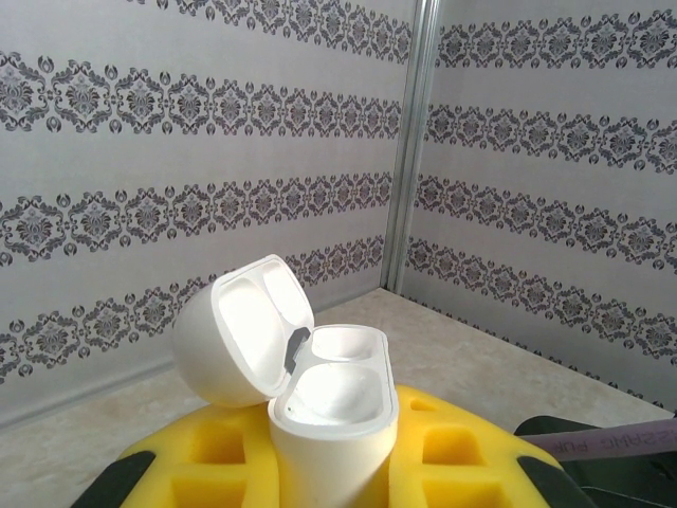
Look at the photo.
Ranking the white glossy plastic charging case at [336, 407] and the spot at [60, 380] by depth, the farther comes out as the spot at [60, 380].
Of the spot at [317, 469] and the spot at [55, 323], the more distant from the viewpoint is the spot at [55, 323].
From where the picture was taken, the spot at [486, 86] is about 71.8 centimeters away.
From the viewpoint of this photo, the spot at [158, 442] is 6.5 centimeters away.
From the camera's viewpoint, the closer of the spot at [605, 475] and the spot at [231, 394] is the spot at [231, 394].
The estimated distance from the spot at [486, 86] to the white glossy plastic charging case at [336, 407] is 77.2 centimeters.
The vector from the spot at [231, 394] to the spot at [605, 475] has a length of 15.4 centimeters.
